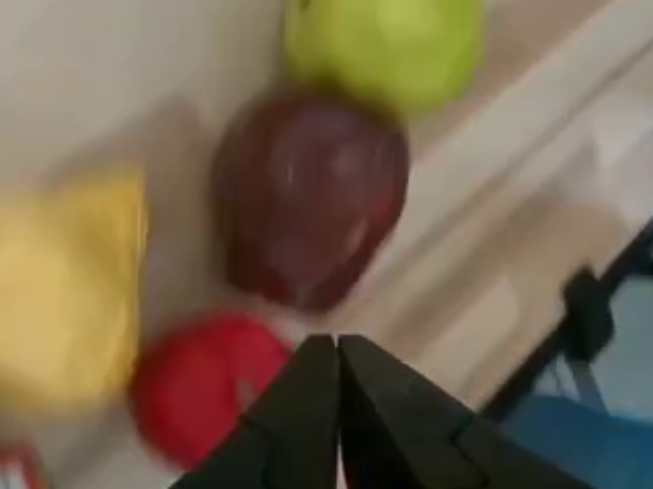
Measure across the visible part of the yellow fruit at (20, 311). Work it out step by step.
Actual size: about 6.6 cm
Edges: (20, 194), (20, 411)
Apparent size = 411 - 194 = 217 px
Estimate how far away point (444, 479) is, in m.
0.062
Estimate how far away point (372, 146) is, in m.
0.230
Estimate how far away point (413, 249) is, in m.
0.334
